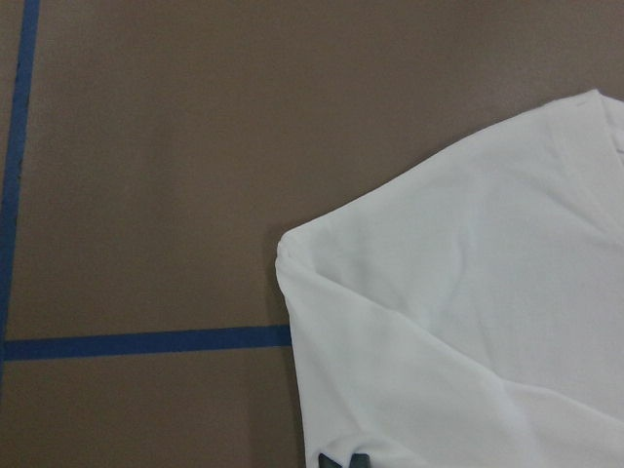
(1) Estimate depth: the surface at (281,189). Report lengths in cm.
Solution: 23.7 cm from the camera.
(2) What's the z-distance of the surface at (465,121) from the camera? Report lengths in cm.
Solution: That's 24.0 cm.
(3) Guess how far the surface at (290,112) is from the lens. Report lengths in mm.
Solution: I'd say 247 mm.
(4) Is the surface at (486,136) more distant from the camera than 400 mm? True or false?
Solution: False.
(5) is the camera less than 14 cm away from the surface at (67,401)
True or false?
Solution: False.
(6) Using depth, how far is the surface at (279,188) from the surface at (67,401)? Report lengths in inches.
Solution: Best guess: 5.8 in.
